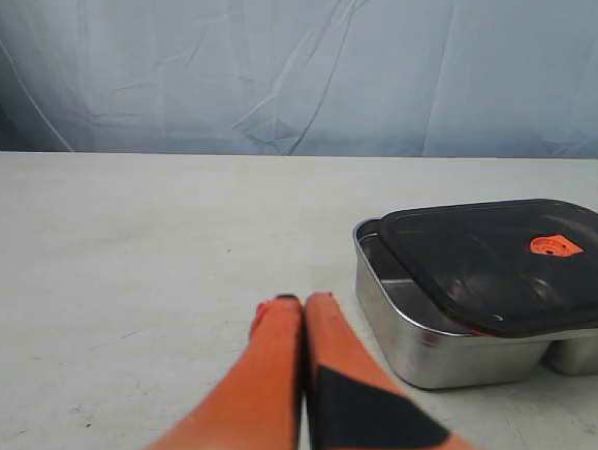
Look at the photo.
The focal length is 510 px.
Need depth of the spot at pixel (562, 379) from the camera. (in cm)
38.8
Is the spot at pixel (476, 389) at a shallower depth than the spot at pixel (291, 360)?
no
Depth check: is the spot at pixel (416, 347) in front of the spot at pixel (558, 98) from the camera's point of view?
yes
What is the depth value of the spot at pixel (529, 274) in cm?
35.6
